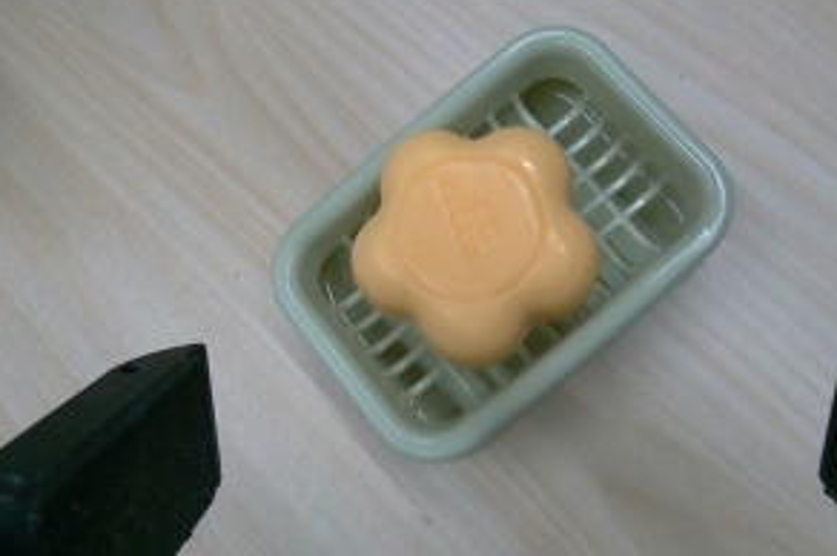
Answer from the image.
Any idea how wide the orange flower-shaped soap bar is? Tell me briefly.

Just about 6.0 cm.

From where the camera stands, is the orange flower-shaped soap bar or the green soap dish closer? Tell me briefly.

The orange flower-shaped soap bar is the nearer one.

